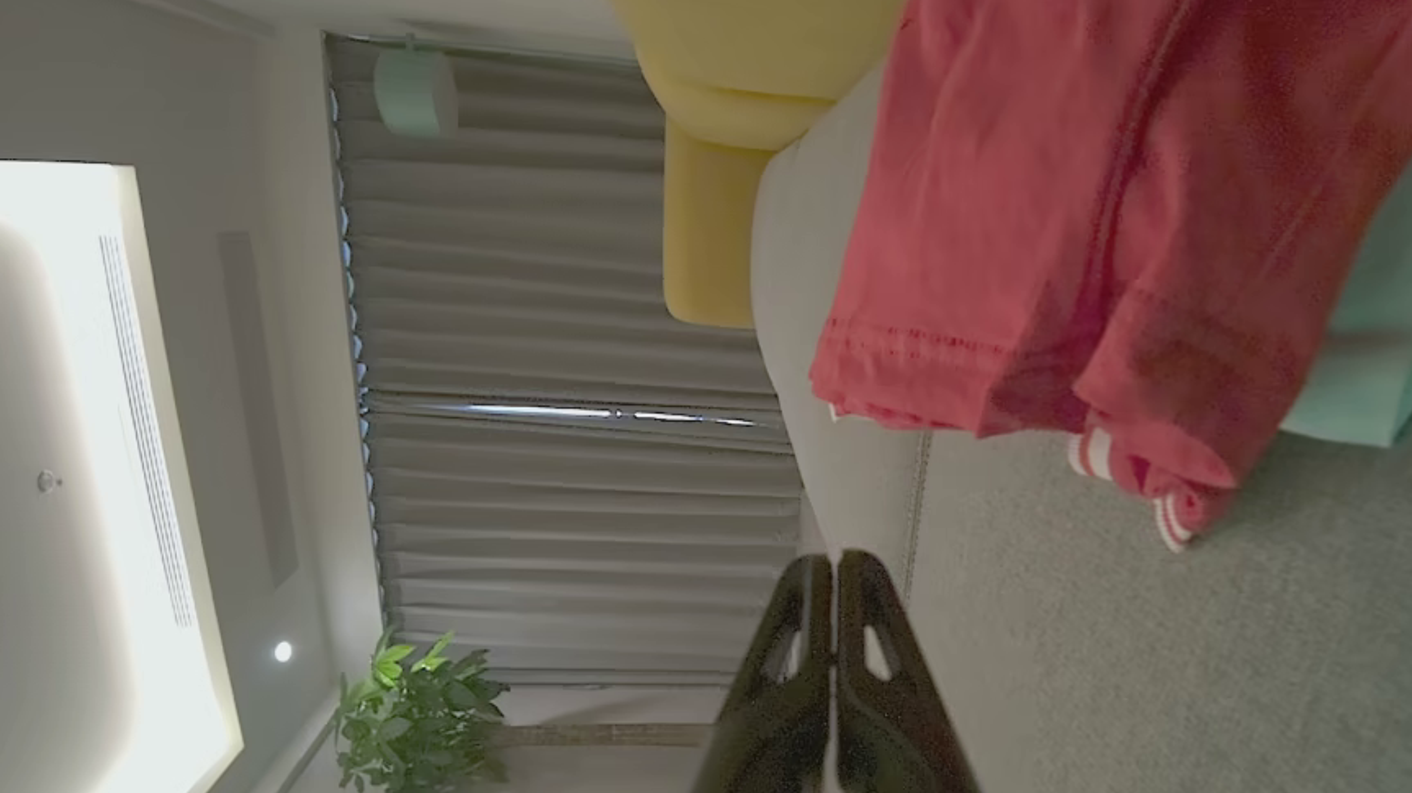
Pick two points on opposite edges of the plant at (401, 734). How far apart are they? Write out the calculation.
Actual size: about 68.2 cm
Endpoints: (341, 778), (483, 676)
Apparent size = sqrt((483 - 341)^2 + (778 - 676)^2) = 175 px
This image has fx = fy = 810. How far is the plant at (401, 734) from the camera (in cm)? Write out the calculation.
Distance from the camera = focal length * actual size / apparent size = 810 * 68.2 / 175 = 315.7 cm
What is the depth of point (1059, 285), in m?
0.138
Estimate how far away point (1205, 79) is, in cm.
11.6
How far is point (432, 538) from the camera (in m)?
3.898
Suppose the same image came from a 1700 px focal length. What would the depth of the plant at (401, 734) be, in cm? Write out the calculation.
Distance from the camera = focal length * actual size / apparent size = 1700 * 68.2 / 175 = 662.5 cm
